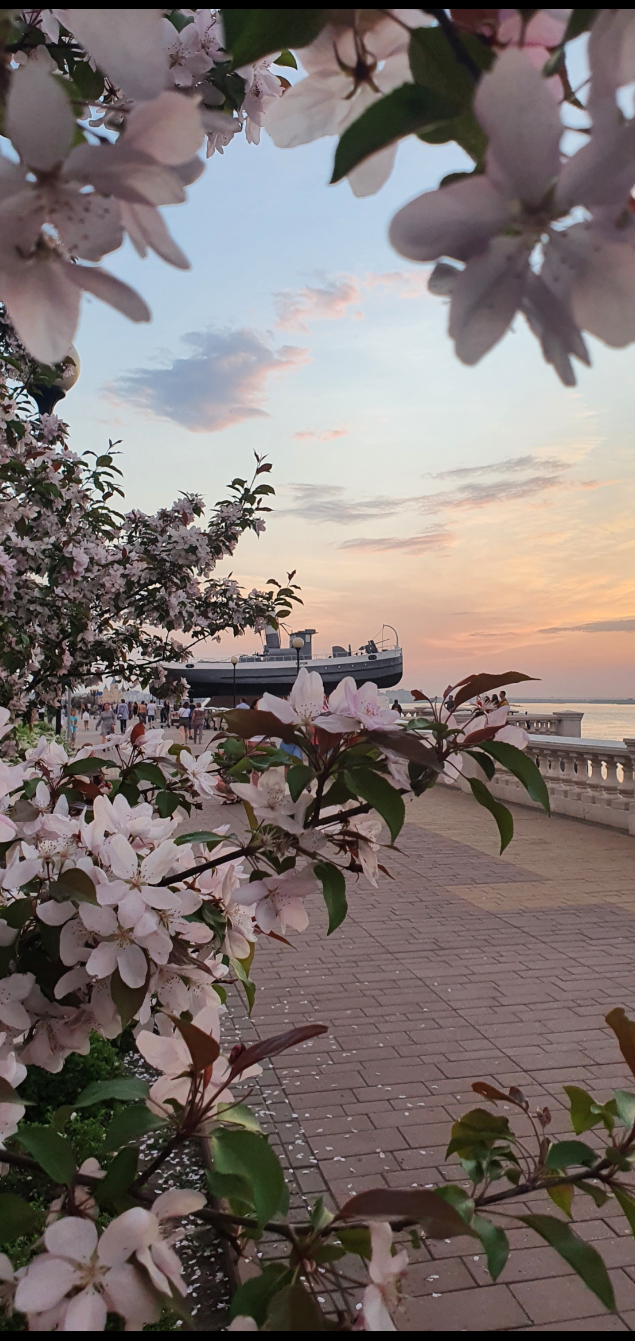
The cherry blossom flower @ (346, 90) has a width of 1.6 in.
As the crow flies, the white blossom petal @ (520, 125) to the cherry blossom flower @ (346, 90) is 3.6 in.
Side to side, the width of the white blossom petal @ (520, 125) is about 0.5 in.
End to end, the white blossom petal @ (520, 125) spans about 1.0 in.
